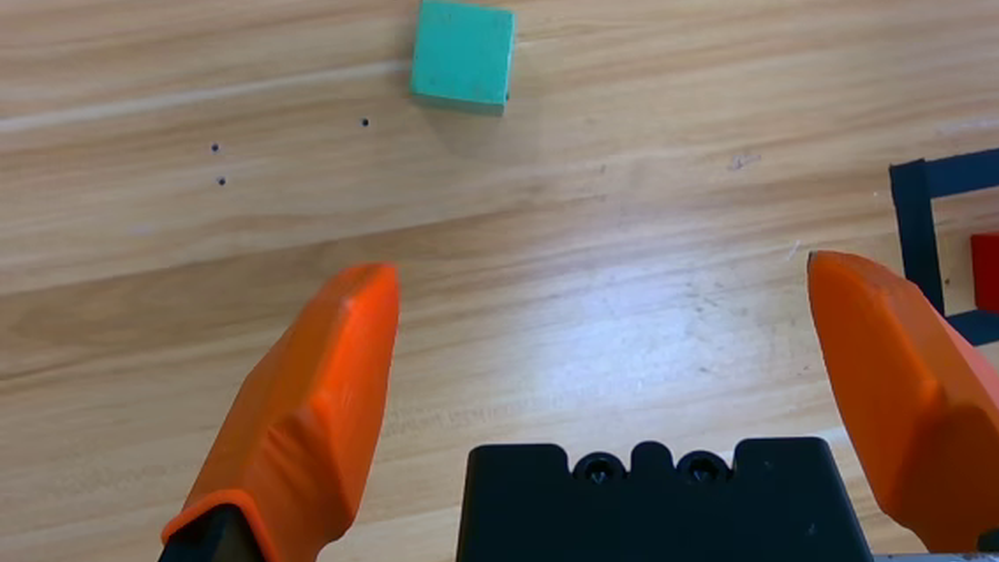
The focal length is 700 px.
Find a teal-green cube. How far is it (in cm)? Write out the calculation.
Location: (464, 53)
Edges: (456, 107), (468, 4)
Size in the image = sqrt((468 - 456)**2 + (107 - 4)**2) = 104 px
Actual size ~ 4.3 cm
Distance from the camera = focal length * actual size / size in the image = 700 * 4.3 / 104 = 28.9 cm
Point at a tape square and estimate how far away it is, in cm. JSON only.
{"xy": [929, 191], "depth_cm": 35.9}
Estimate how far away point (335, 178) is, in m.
0.327
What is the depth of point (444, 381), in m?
0.338
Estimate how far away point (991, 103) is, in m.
0.360
